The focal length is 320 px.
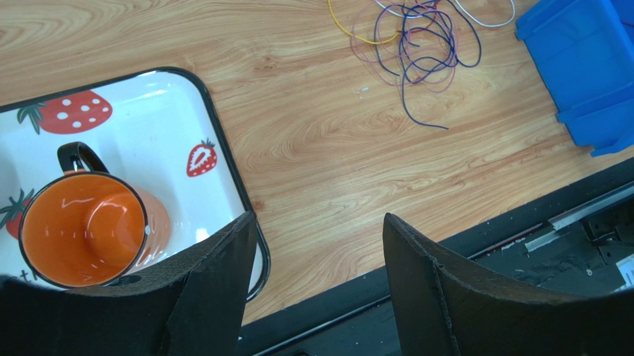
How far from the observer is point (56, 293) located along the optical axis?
4.0cm

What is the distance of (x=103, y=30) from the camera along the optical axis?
353 mm

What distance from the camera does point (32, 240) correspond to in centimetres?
23.8

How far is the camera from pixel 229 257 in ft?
0.338

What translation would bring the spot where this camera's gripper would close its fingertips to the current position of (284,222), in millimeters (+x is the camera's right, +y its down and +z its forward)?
(-41, 28, 214)

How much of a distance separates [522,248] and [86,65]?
0.566 meters

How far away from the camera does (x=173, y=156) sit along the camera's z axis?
1.130ft

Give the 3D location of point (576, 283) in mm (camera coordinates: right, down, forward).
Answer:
(339, 136, 421)

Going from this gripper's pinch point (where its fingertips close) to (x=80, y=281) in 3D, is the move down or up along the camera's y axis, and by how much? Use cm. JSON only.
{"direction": "down", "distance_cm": 5.8}

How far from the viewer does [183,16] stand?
1.229 ft

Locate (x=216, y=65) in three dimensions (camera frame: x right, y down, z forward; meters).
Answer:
(-0.123, -0.136, 0.374)

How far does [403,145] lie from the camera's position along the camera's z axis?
408mm

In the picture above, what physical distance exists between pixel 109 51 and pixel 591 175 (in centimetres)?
65.5

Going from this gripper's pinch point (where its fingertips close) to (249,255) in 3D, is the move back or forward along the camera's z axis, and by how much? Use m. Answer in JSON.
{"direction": "back", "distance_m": 0.019}

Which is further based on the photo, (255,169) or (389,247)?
(255,169)

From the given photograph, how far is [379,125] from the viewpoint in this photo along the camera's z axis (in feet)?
1.329

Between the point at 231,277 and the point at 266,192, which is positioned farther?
the point at 266,192

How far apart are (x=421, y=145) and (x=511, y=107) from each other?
6.21 inches

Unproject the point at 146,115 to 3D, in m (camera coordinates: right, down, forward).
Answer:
(-0.189, -0.071, 0.345)

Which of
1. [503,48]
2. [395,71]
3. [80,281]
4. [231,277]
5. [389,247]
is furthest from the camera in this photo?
[503,48]

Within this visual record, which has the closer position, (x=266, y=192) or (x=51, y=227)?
(x=51, y=227)

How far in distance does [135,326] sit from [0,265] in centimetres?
37.0

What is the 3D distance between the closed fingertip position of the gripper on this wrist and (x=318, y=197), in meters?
0.226

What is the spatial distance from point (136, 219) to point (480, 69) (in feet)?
1.554

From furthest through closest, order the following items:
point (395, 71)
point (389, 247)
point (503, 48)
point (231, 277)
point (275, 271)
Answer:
point (503, 48)
point (395, 71)
point (275, 271)
point (389, 247)
point (231, 277)

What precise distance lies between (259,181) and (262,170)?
1.3cm

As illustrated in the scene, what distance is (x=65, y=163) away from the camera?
25.6 centimetres
